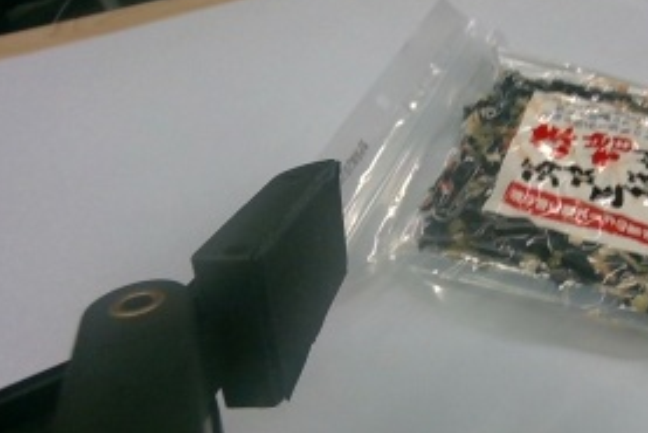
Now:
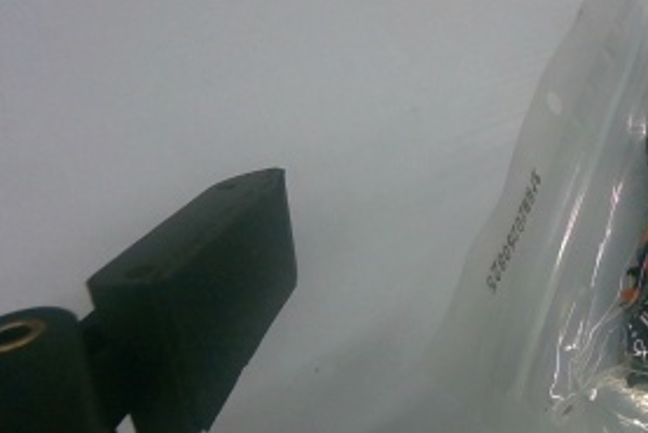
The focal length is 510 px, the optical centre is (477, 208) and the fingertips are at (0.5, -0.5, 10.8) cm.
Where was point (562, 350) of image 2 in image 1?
[378, 237]
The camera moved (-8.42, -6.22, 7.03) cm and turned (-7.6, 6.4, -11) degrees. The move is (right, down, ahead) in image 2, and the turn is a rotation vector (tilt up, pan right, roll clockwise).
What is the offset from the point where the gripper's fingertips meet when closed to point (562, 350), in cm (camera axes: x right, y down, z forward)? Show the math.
Same point in image 1: (378, 237)
Lens distortion: small
With the camera's turn undone = (378, 237) rotated by (7.6, -6.4, 11) degrees = (320, 144)
Shift in x = 320 - 562 = -242 px
Pixels from centre = 320 - 477 = -157 px
Depth = (focal length · move right - pixels from centre · move ahead) / shift = (510 · (-8.42) - (-157) · 7.03) / (-242) = (-4294.2 - (-1103.71)) / (-242) = -3190.49 / (-242) = 13.2 cm
Right of the camera = (x - centre x) · depth / focal length = (562 - 477) · 13.2 / 510 = 2.2 cm
Down from the camera = (y - centre y) · depth / focal length = (350 - 208) · 13.2 / 510 = 3.7 cm
From the fingertips = (right, down, depth) - fingertips = (2.2, 3.7, 13.2) - (0.5, -0.5, 10.8) = (1.7, 4.2, 2.4) cm
Is that point where the fingertips would close? no
